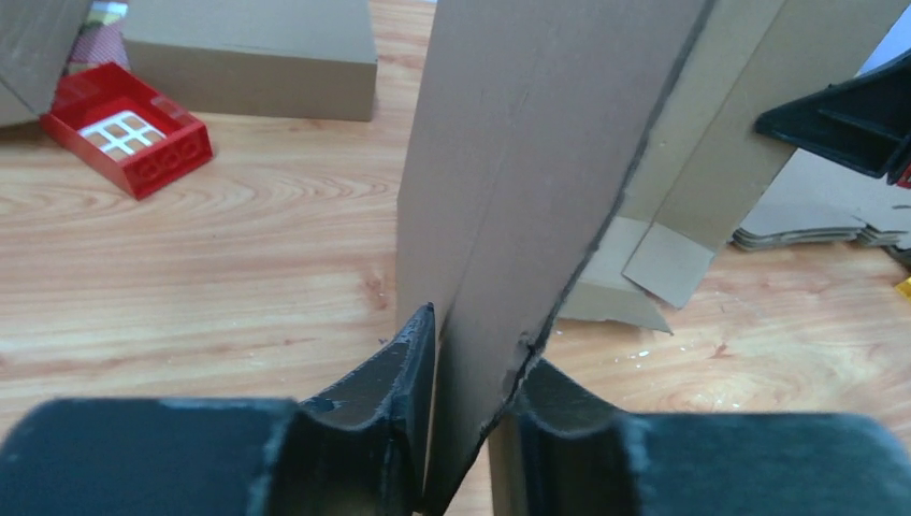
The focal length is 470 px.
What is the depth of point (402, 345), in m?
0.106
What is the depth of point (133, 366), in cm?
26.1
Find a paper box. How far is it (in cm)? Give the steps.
Position in the image: (266, 58)
Endpoints: (129, 60), (376, 60)
Span in pixels = 376 - 129 = 247 px
True span ≈ 17.9 cm
Depth = focal length × true span / span in pixels = 470 × 17.9 / 247 = 34.1 cm
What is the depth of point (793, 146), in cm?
31.7
